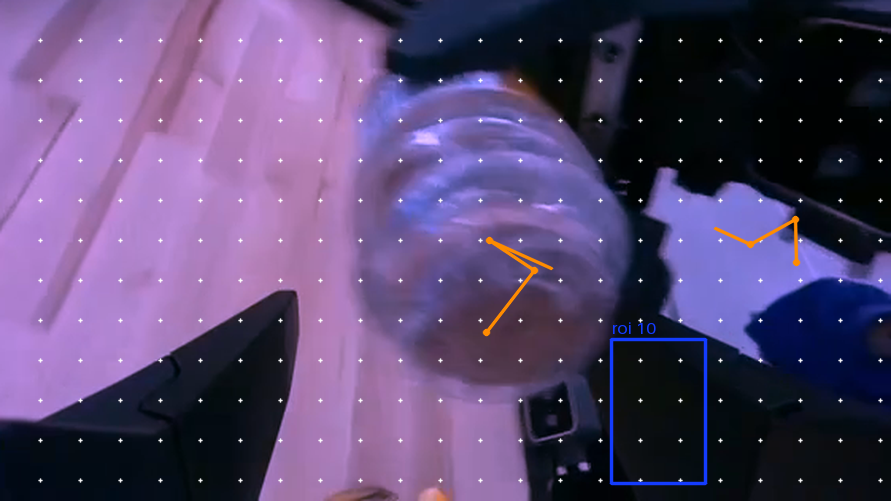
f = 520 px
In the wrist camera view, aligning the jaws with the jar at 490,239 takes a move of 0.2 centimetres to the right and 3.2 centimetres up.
